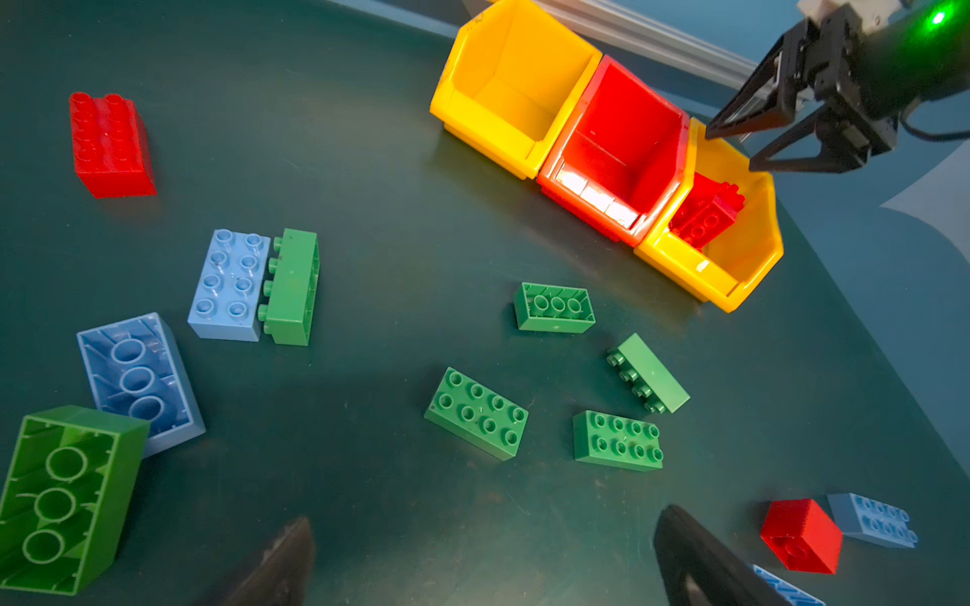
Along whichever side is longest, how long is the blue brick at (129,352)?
approximately 6.5 centimeters

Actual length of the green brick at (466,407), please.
approximately 6.2 centimeters

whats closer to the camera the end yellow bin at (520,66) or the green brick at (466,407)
the green brick

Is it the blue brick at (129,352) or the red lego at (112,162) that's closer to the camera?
the blue brick

